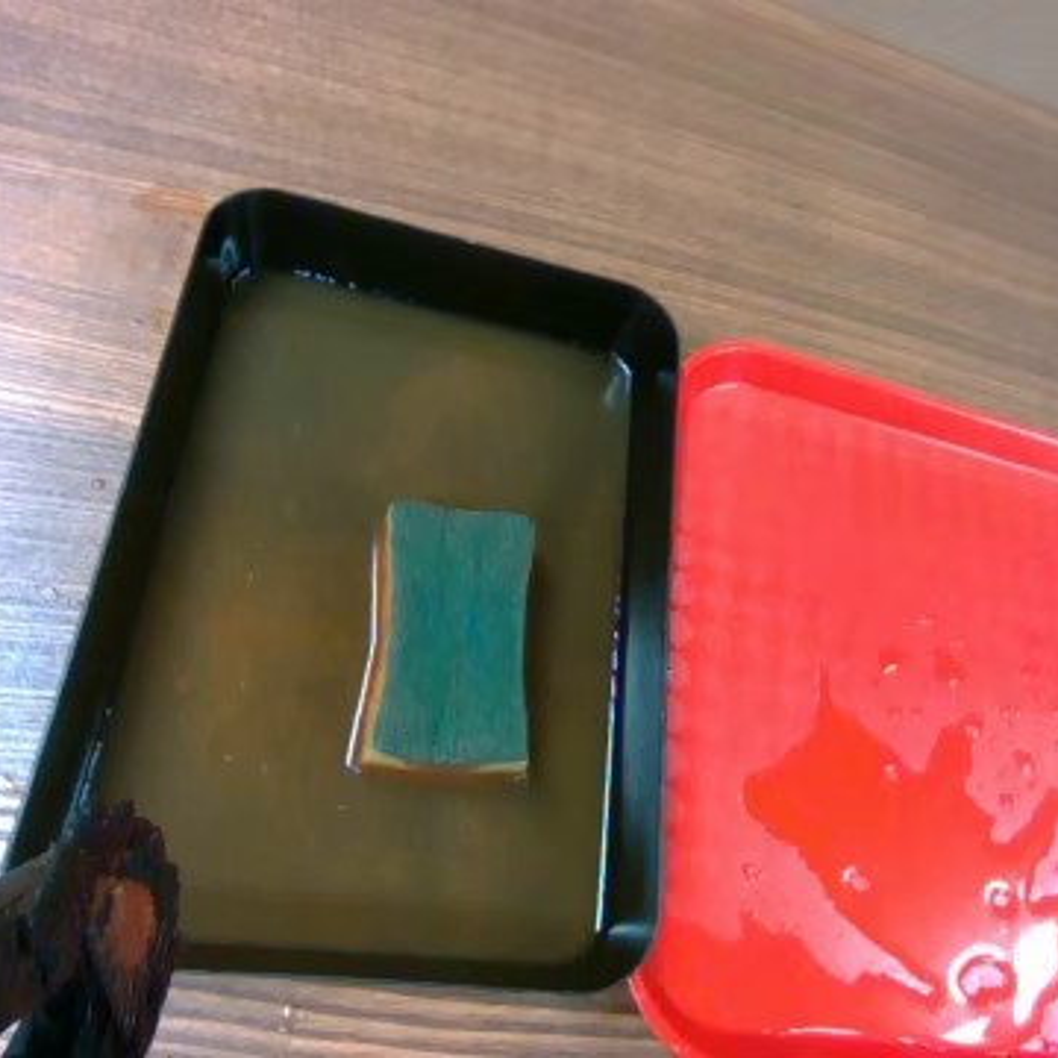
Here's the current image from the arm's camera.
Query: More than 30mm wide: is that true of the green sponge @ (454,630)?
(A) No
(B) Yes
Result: B
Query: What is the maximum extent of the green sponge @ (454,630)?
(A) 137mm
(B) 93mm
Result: B
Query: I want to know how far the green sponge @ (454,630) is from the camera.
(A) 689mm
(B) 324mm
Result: B
